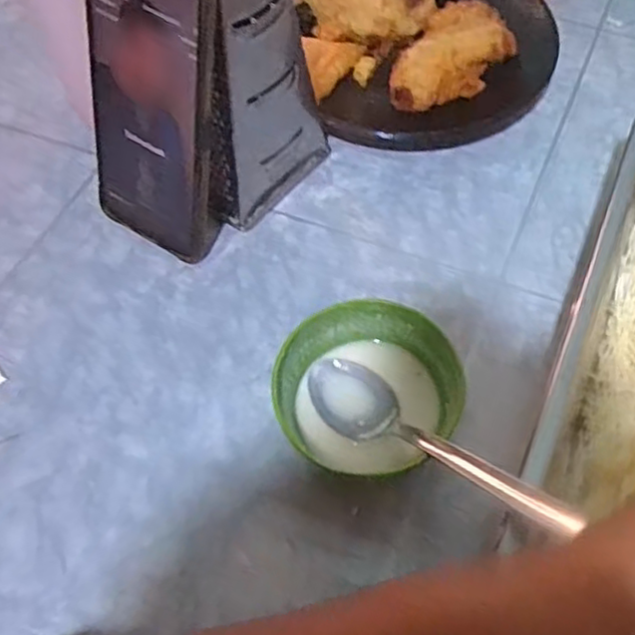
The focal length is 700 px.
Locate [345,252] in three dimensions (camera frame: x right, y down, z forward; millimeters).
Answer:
(18, -40, 440)

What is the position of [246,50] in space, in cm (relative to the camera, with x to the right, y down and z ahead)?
(-3.6, -13.9, 37.3)

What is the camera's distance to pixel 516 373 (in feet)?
1.284

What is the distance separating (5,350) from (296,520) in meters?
0.199

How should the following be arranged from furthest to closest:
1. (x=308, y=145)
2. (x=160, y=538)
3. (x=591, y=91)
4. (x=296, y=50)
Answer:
(x=591, y=91)
(x=308, y=145)
(x=296, y=50)
(x=160, y=538)

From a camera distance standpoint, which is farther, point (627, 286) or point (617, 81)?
point (617, 81)

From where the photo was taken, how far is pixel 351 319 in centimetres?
37.7

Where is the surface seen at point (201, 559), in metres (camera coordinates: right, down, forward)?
(-0.057, 0.120, 0.354)

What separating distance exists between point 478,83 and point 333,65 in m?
0.101

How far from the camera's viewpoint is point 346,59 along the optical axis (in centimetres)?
49.3

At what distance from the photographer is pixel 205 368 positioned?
16.08 inches

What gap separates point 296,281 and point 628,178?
201 millimetres

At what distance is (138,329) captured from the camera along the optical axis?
42.9 centimetres

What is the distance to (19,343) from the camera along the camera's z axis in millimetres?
426

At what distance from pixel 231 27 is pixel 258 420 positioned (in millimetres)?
202

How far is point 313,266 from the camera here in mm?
436

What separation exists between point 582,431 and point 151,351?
0.813 feet

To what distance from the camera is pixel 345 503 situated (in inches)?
14.17

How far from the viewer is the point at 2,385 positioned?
1.345ft

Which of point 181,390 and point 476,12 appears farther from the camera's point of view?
point 476,12

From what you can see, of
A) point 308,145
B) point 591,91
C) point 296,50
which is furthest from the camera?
point 591,91

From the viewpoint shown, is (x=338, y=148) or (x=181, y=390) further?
(x=338, y=148)

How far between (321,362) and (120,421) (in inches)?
4.58
